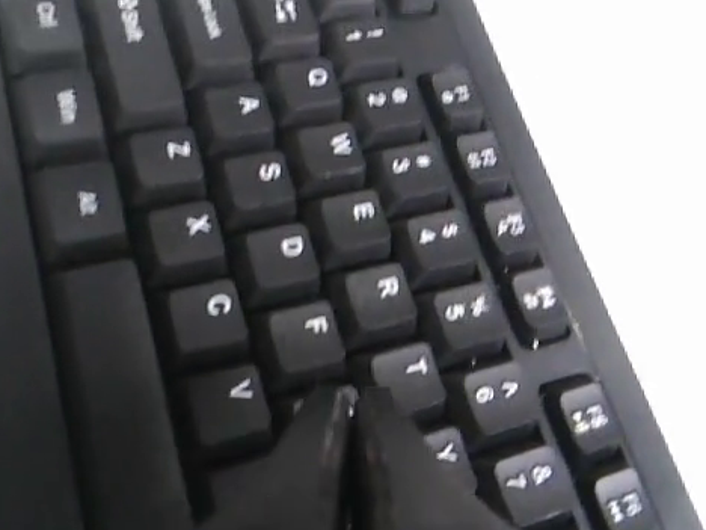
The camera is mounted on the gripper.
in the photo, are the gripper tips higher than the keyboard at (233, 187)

No.

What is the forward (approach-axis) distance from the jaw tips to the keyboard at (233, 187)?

6.3 cm ahead.

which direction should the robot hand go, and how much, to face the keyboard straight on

That's 2.5 cm left and 3.3 cm up.

